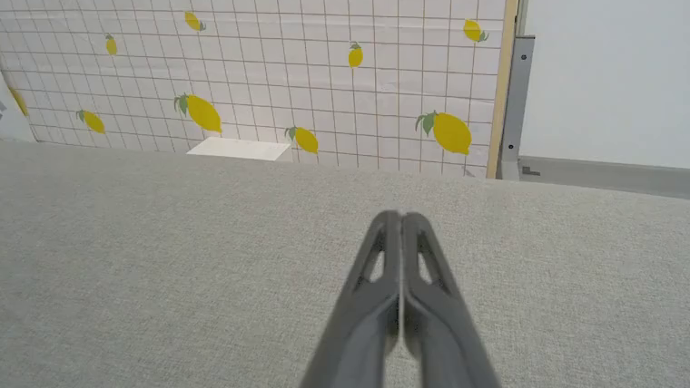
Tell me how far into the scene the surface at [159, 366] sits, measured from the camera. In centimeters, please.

28 centimeters

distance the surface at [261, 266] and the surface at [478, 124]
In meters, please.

0.69 meters

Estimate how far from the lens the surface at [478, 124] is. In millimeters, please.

912 millimeters

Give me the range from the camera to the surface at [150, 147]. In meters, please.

1.22 meters

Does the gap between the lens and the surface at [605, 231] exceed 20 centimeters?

Yes

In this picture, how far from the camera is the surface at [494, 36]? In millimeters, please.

817 millimeters

